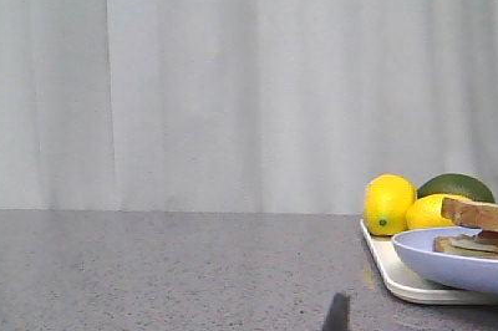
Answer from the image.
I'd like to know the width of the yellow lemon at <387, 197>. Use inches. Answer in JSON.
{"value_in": 2.0}

